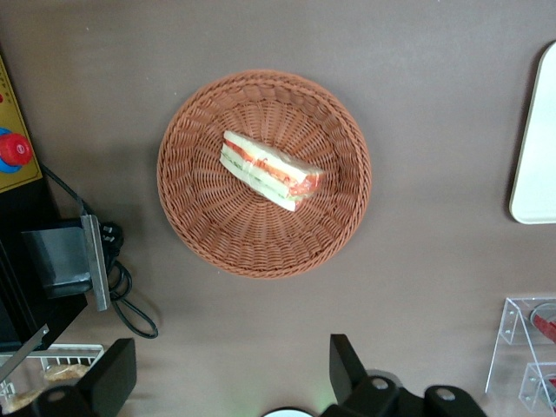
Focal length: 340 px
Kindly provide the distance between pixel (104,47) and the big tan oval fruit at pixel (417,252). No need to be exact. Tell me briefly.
I can't answer that: there isn't a big tan oval fruit in the photo.
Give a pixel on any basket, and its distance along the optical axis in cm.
(187,205), 50 centimeters
